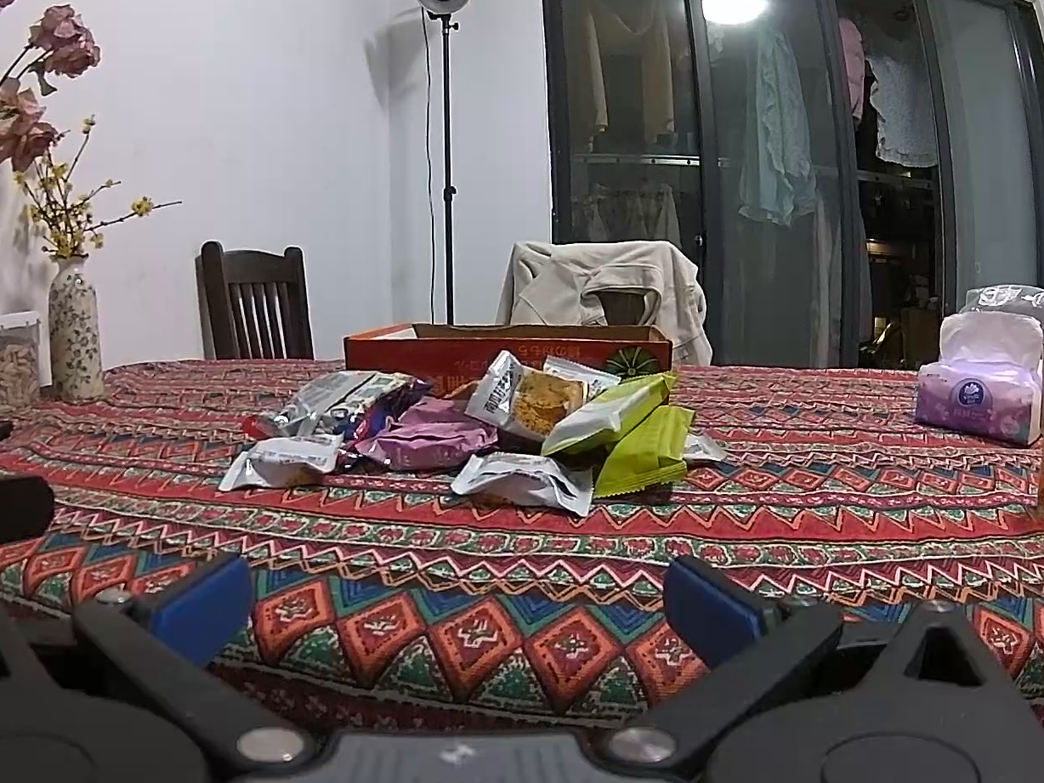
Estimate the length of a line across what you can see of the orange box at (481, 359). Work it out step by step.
True size ≈ 31.9 cm
Endpoints: (345, 358), (670, 361)
Size in the image = √((670 − 345)² + (361 − 358)²) = 325 px
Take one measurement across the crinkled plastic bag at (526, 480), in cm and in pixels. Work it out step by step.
True size ≈ 7.6 cm
Endpoints: (462, 469), (591, 492)
Size in the image = √((591 − 462)² + (492 − 469)²) = 131 px
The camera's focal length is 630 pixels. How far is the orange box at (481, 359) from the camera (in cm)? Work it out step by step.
Distance from the camera = focal length × true size / size in the image = 630 × 31.9 / 325 = 61.8 cm
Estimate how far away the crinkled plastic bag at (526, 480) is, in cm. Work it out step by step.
Distance from the camera = focal length × true size / size in the image = 630 × 7.6 / 131 = 36.5 cm
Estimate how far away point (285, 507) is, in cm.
34.6
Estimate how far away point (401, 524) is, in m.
0.325
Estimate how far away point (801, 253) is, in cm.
242.1
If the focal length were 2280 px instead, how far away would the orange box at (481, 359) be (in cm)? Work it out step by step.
Distance from the camera = focal length × true size / size in the image = 2280 × 31.9 / 325 = 223.8 cm
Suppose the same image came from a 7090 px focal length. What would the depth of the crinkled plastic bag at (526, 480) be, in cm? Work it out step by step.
Distance from the camera = focal length × true size / size in the image = 7090 × 7.6 / 131 = 411.3 cm
